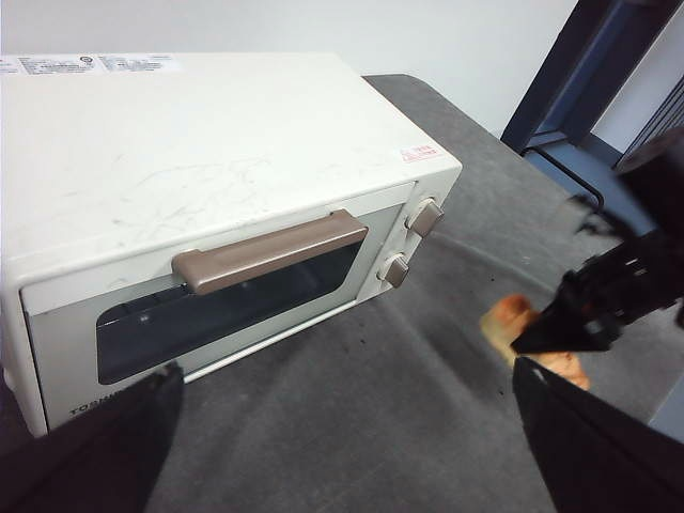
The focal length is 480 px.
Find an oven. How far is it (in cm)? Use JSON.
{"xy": [192, 160], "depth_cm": 32.1}
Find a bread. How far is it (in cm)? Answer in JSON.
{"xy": [508, 322], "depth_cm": 45.0}
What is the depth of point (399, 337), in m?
0.550
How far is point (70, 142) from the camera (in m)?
0.295
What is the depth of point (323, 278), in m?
0.448
